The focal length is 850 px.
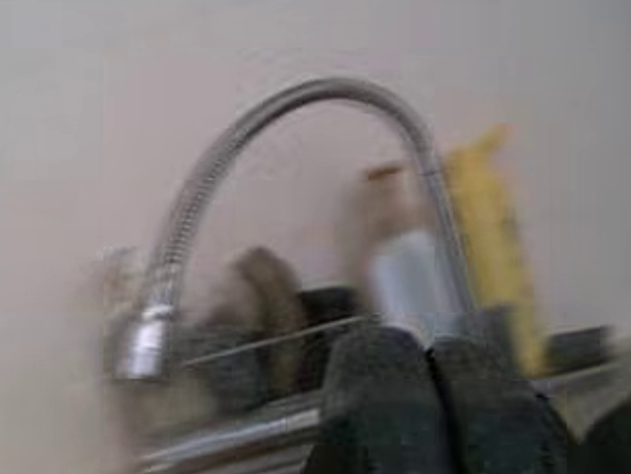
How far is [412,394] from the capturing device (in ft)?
0.247

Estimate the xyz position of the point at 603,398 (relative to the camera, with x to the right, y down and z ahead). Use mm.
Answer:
(191, 107, 544)

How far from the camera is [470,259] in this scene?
0.625 metres

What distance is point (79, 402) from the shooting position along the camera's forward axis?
0.685 metres

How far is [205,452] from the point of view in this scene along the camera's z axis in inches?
24.24

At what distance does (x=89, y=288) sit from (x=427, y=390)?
63.3 centimetres

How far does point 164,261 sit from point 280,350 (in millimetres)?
177

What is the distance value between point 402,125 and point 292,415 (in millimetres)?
223

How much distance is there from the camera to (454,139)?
26.07 inches

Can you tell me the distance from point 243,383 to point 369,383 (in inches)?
21.82

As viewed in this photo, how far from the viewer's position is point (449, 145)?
0.662 meters

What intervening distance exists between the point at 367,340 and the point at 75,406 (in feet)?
2.101

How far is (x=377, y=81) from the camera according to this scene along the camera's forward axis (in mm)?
666

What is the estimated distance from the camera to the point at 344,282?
668 millimetres

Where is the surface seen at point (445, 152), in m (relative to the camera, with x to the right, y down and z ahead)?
(0.103, -0.067, 0.661)

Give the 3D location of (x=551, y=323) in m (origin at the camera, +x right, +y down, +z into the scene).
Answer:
(0.190, 0.070, 0.664)

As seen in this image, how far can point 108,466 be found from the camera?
2.249 feet
